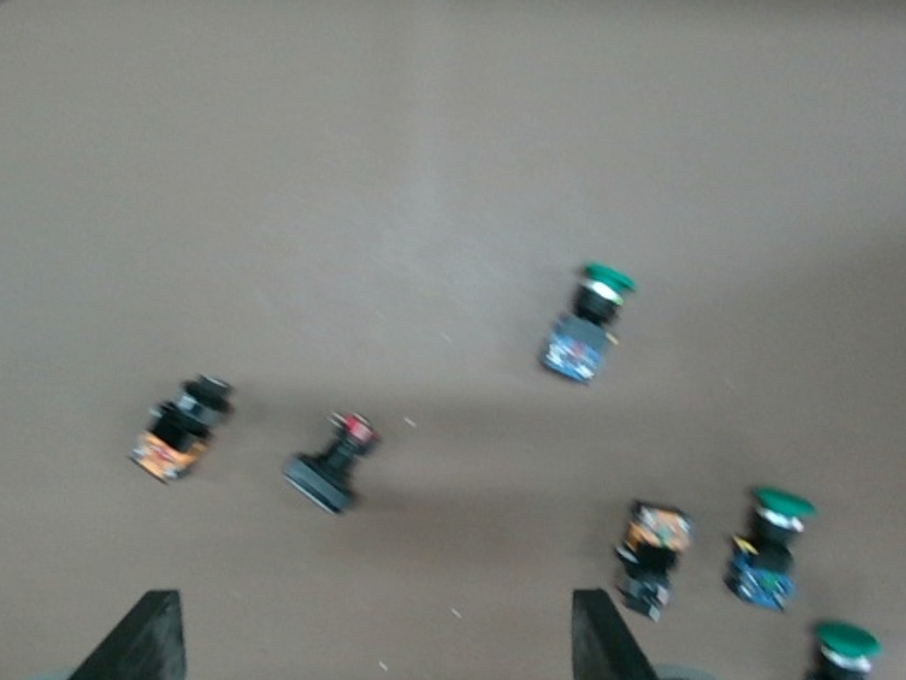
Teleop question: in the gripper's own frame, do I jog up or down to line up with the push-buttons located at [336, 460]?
Down.
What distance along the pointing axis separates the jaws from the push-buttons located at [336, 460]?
Roughly 0.300 m.
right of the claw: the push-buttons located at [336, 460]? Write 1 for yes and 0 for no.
0
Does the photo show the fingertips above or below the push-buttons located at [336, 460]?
Below.
